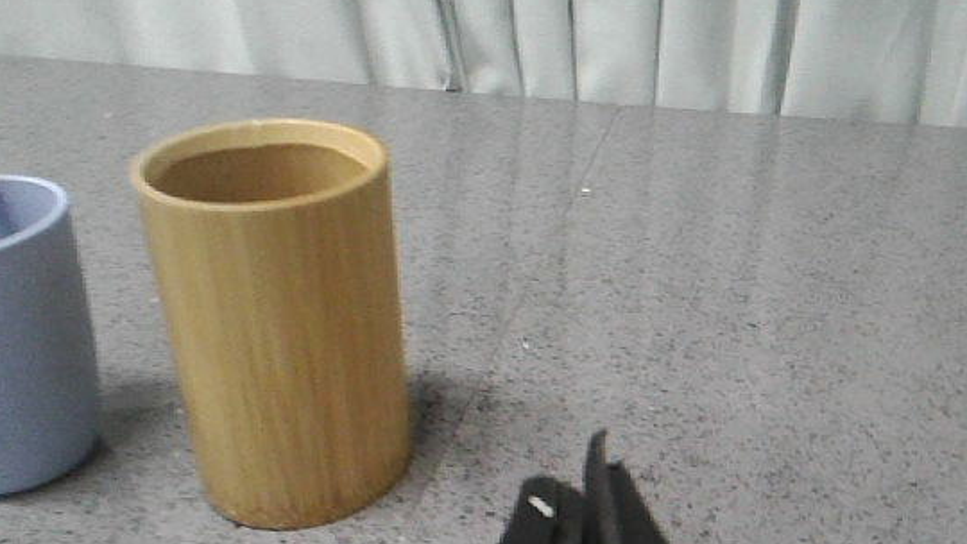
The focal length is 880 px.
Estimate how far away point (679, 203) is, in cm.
59.0
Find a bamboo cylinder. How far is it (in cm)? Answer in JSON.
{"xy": [267, 213], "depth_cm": 26.4}
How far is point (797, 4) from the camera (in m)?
0.721
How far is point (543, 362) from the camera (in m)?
0.421
